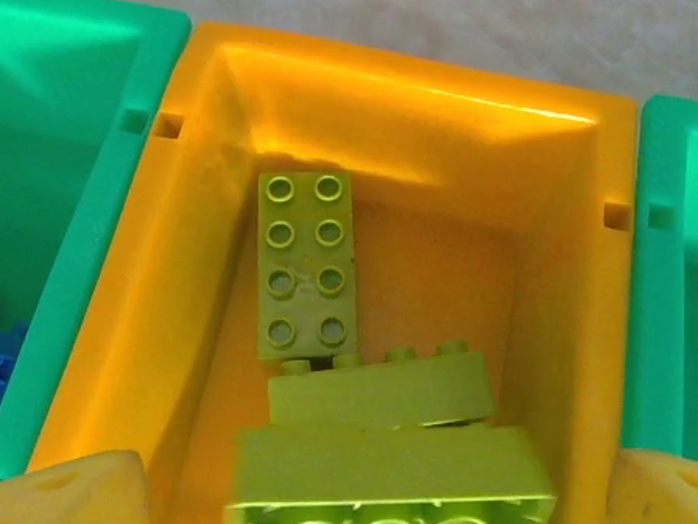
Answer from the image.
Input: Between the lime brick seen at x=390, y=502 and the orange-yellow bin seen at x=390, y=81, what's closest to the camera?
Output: the lime brick
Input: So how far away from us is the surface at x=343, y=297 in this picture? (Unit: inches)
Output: 7.6 in
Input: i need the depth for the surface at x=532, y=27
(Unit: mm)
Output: 253 mm
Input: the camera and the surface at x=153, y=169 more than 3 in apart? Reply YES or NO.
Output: YES
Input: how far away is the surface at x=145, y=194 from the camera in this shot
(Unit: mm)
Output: 146 mm
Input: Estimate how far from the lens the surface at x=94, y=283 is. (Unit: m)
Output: 0.141 m
